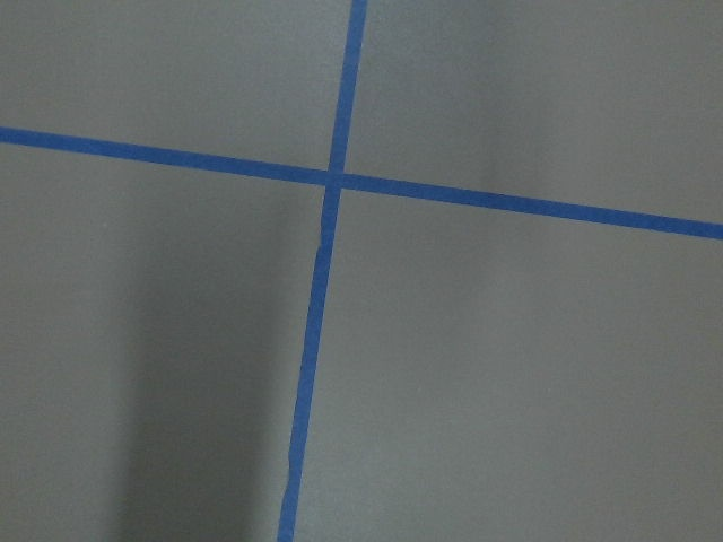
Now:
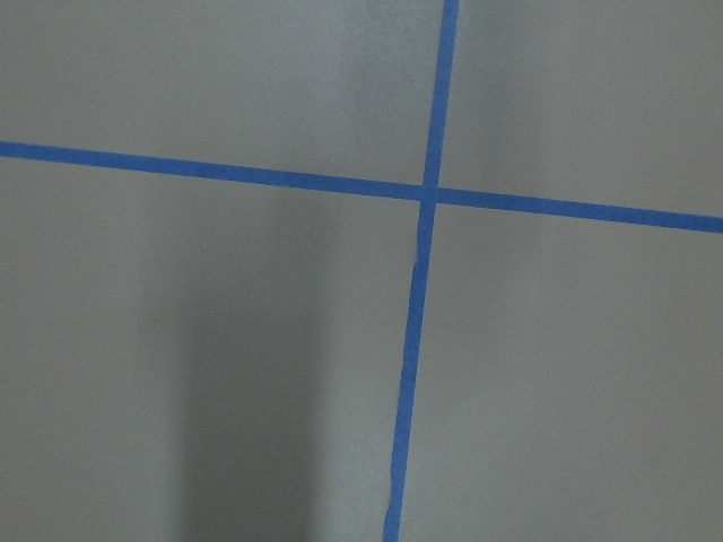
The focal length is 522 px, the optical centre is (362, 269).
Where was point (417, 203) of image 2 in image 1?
[322, 188]
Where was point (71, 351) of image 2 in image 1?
out of view
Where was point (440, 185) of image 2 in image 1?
[345, 171]
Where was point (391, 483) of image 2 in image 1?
[289, 466]
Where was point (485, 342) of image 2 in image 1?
[385, 327]
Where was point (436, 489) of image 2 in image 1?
[334, 472]
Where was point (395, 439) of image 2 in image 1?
[294, 422]
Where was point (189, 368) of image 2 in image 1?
[87, 347]
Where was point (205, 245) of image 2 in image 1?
[107, 224]
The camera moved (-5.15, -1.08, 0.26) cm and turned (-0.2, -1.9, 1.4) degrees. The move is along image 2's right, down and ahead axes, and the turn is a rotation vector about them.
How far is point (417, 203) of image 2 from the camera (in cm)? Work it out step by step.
Match in image 1: (322, 188)
Lens distortion: small
With the camera's turn undone = (322, 188) rotated by (0.2, 1.9, -1.4) degrees = (337, 187)
Disparity in x = 337 - 417 = -80 px
Pixels from centre = 337 - 362 = -25 px
Depth = (focal length * move right - pixels from centre * move ahead) / disparity = (522 * (-5.15) - (-25) * 0.26) / (-80) = (-2688.3 - (-6.5)) / (-80) = -2681.8 / (-80) = 33.5 cm
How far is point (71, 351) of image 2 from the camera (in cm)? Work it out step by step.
Match in image 1: out of view, so can't triangulate
Estimated depth: about 33.7 cm
